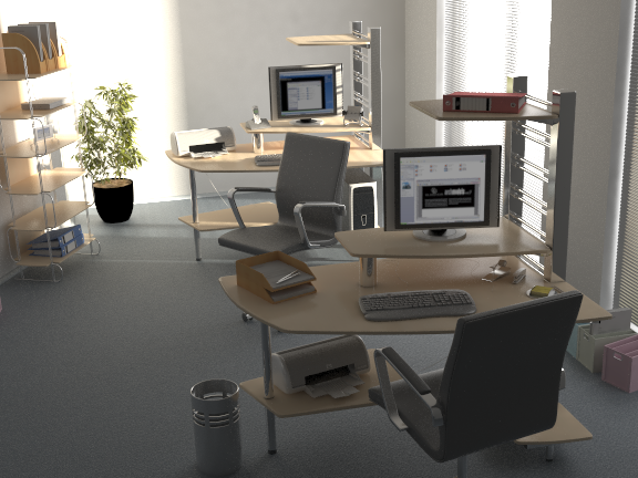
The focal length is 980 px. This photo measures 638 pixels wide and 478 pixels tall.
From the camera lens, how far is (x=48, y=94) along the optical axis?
23.8ft

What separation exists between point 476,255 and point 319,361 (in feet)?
2.77

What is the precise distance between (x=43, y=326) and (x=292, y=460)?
7.41ft

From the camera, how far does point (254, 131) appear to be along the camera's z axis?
6.88m

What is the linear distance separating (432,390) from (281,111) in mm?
3578

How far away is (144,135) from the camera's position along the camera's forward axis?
8380 mm

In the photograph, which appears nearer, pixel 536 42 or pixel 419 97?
pixel 536 42

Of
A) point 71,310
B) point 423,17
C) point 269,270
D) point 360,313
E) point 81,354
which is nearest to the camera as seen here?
point 360,313

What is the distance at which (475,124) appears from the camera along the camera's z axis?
7.45 metres

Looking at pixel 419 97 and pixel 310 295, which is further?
pixel 419 97

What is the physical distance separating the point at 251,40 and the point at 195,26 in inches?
19.2

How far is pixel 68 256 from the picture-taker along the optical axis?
6.77 metres

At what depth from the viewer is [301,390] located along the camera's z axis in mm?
4346

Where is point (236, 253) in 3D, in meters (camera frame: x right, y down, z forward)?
(-0.60, 0.11, 7.12)

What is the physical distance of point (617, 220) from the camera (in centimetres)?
553

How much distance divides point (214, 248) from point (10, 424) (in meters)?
2.74

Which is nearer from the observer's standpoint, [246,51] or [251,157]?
[251,157]

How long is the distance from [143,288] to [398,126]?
10.9 ft

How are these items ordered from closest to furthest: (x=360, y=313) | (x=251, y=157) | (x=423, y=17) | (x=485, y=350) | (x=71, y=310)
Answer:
(x=485, y=350) → (x=360, y=313) → (x=71, y=310) → (x=251, y=157) → (x=423, y=17)

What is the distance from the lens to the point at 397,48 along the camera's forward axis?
28.5 feet

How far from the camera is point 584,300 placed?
4.10 meters

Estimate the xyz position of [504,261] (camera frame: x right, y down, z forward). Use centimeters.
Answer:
(84, 10, 442)

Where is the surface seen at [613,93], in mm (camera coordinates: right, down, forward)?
(1581, -781, 5313)
